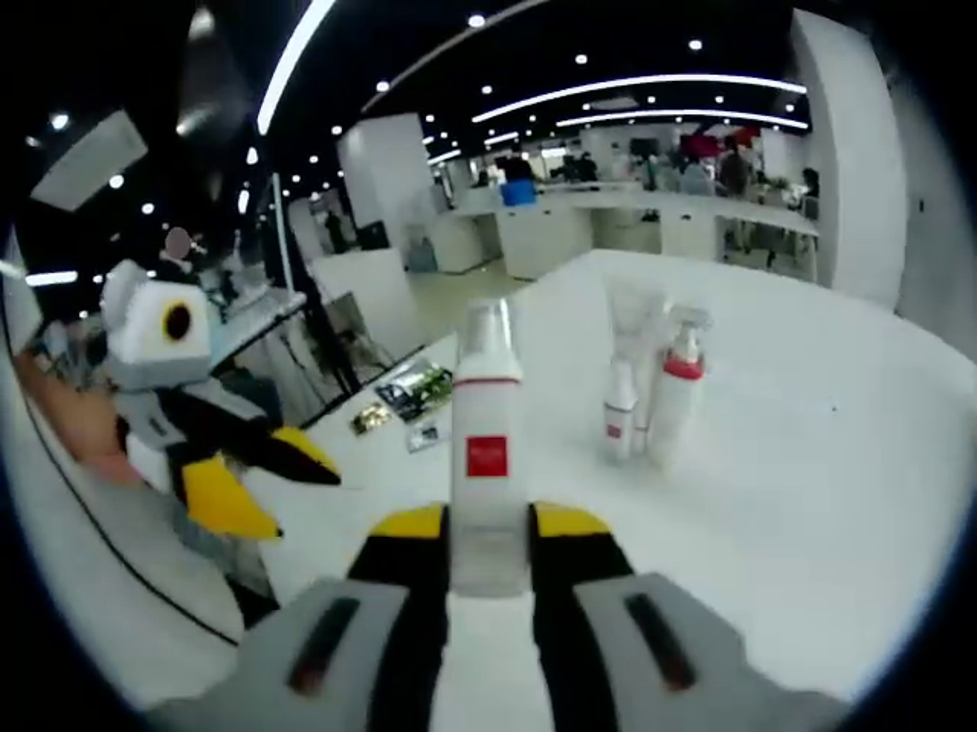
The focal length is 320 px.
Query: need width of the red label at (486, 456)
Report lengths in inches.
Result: 0.6 inches
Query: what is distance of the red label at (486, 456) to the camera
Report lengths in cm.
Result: 10.8 centimetres
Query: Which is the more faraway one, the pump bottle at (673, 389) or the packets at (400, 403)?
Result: The packets
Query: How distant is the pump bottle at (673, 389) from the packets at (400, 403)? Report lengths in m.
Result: 0.394 metres
